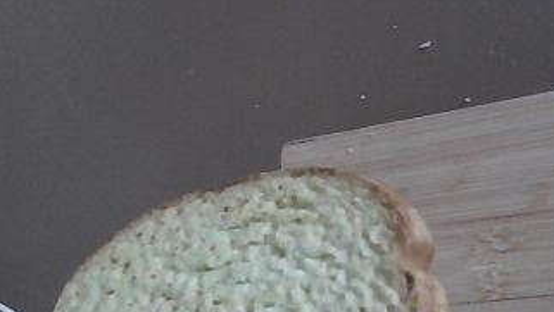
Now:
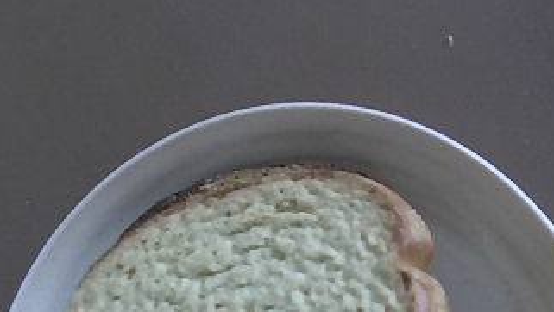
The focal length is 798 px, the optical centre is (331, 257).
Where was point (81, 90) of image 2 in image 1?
out of view
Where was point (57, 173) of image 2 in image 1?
out of view
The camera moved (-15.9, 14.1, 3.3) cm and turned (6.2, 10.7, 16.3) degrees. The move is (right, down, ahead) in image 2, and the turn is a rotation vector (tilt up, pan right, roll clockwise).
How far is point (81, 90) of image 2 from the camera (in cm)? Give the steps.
Match in image 1: out of view, so can't triangulate
Depth by eye ≈ 31.0 cm
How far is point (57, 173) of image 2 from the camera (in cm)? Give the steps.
Match in image 1: out of view, so can't triangulate
Depth by eye ≈ 30.6 cm
